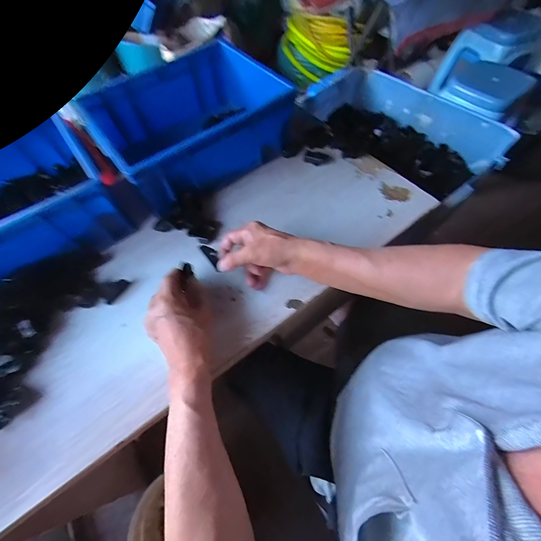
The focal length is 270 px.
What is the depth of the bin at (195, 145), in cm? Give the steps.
Opposite edges: (111, 161), (283, 78)
True span ~ 38.6 cm
Span in pixels = sqrt((283 - 111)**2 + (161 - 78)**2) = 191 px
Distance = focal length * true span / span in pixels = 270 * 38.6 / 191 = 54.6 cm
